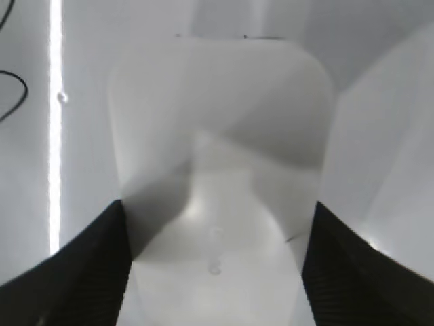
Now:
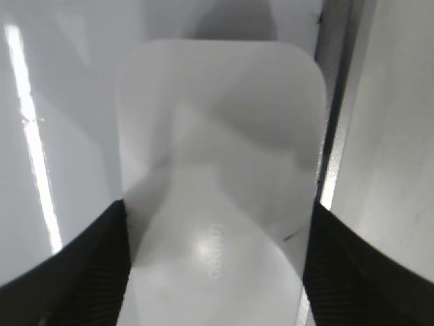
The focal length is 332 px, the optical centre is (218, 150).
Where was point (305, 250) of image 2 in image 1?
on the gripper
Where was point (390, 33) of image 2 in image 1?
out of view
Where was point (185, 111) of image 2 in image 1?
out of view
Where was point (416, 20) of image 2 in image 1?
out of view
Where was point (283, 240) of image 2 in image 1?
moved
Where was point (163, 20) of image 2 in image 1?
out of view
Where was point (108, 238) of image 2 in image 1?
on the gripper
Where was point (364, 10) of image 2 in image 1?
out of view
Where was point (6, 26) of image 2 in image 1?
out of view
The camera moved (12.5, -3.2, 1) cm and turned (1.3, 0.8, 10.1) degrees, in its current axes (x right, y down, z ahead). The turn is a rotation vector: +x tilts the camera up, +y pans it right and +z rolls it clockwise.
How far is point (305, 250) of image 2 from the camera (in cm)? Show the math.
Same point in image 1: it moves with the camera, so can't triangulate
Estimated depth ≈ 10.8 cm
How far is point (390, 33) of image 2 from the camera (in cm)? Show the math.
Same point in image 1: out of view, so can't triangulate
Estimated depth ≈ 13.1 cm
